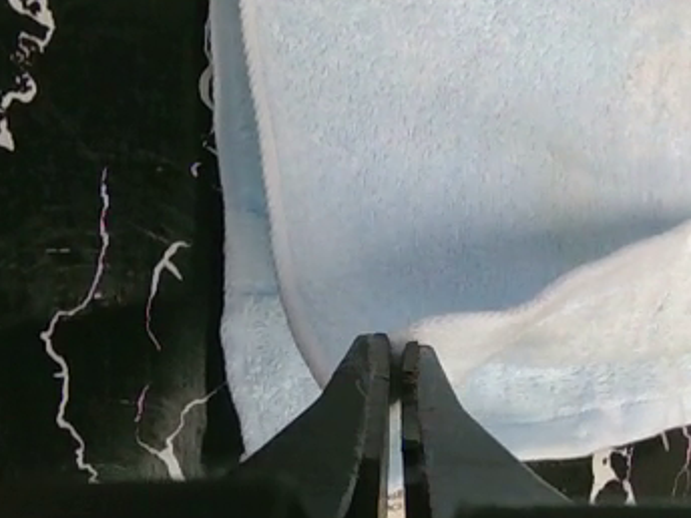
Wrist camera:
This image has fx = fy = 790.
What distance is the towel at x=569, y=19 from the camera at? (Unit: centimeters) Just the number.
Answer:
27.1
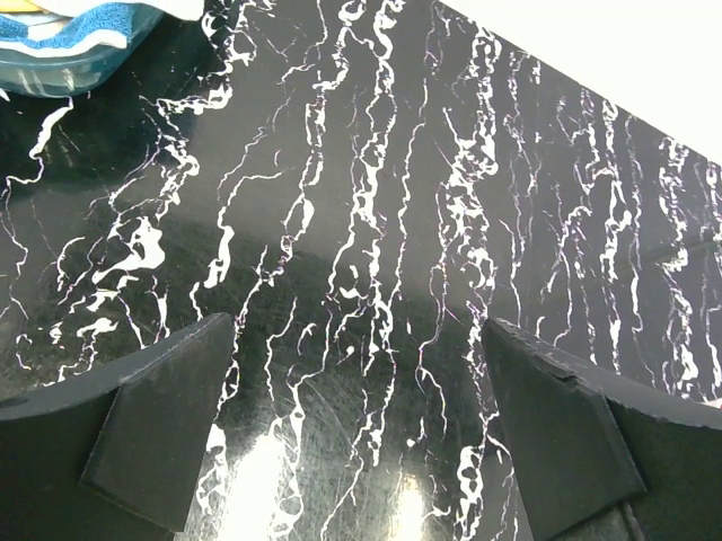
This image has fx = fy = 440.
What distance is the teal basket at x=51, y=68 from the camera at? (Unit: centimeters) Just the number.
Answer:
26.1
